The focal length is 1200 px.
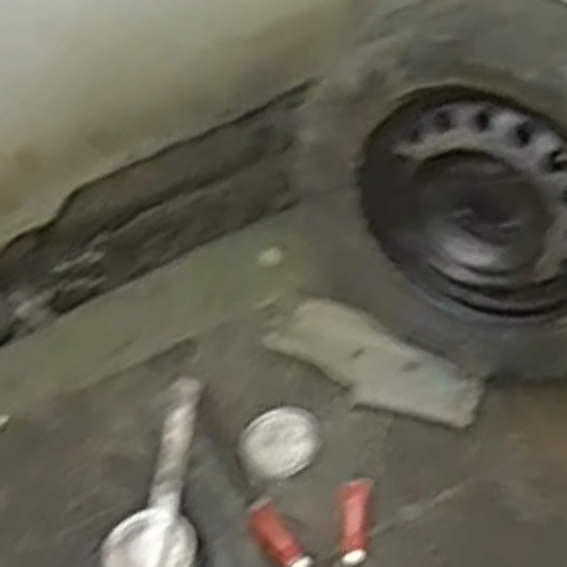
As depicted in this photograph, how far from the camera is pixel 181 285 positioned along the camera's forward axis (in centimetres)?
190.9

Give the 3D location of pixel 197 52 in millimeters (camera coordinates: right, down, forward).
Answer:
(-138, -373, 1929)

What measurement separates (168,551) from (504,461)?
1.569 ft

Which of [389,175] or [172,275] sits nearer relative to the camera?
[389,175]

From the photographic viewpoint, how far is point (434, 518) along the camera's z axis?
5.389 ft

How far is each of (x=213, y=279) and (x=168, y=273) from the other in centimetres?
8.0

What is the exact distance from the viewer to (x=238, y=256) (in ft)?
6.32

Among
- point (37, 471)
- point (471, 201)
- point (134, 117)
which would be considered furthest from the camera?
point (134, 117)

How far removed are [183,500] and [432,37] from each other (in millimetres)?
679

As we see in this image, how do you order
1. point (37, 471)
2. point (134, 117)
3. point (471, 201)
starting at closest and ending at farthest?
point (471, 201)
point (37, 471)
point (134, 117)

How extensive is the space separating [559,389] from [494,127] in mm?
445

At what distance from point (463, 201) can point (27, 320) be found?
901 millimetres

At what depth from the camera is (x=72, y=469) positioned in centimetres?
175.3

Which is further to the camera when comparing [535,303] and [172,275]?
[172,275]

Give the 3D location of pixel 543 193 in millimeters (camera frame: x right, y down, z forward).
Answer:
(335, -116, 1526)

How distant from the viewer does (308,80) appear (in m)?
2.08

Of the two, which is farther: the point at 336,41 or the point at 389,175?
the point at 336,41

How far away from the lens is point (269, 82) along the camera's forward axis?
2.05 metres

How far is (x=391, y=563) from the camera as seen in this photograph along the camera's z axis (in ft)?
5.32

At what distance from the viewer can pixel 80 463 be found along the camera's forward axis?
1.76 m

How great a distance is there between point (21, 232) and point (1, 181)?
0.12 m

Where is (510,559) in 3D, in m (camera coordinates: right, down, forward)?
(0.303, 0.368, 1.601)

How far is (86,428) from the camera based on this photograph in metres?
1.79
